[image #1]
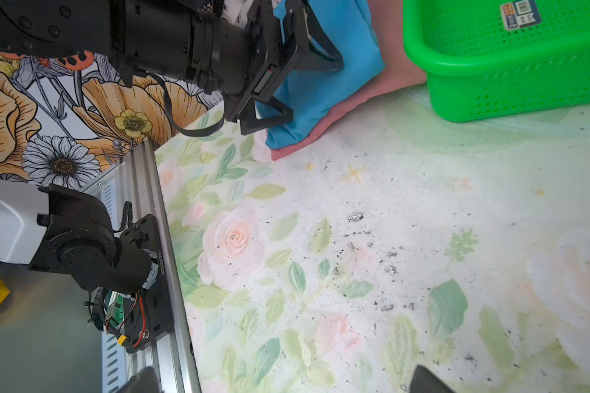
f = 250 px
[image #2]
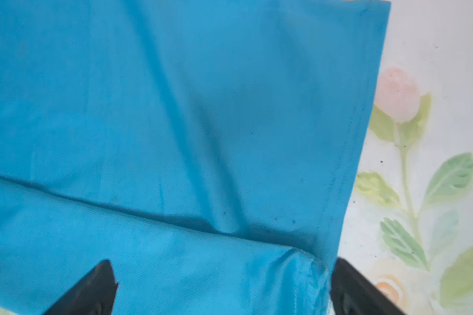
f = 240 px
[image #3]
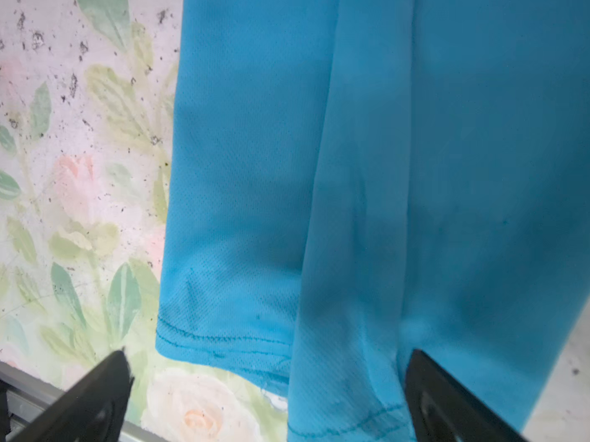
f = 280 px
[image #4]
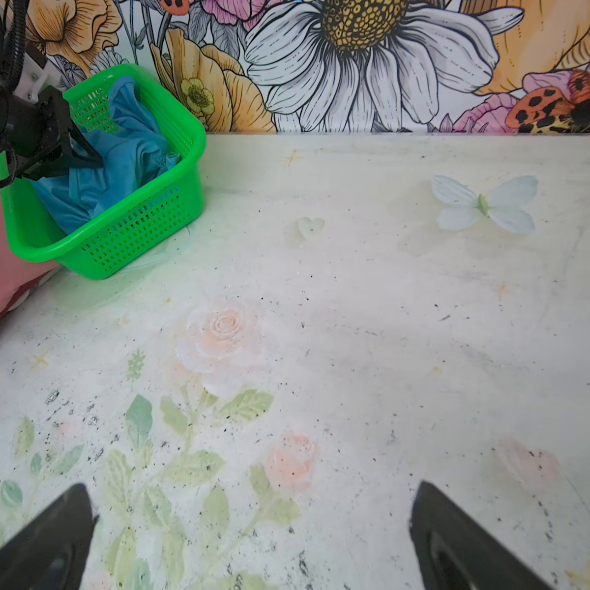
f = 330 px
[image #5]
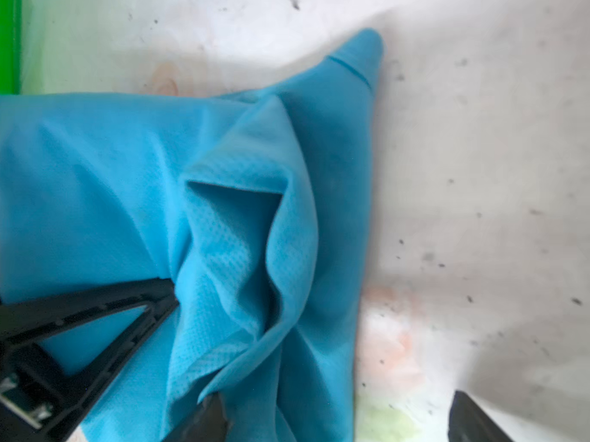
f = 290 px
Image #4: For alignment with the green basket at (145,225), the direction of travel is left.
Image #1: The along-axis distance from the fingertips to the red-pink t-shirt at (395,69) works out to 11.3 in.
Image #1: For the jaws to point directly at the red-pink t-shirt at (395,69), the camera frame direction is up.
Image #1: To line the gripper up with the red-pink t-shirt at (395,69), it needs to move 5.3 in right.
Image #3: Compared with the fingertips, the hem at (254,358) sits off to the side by 0.2 in left.
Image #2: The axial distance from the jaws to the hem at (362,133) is 4.9 in.
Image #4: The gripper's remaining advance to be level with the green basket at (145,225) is 14.2 in.
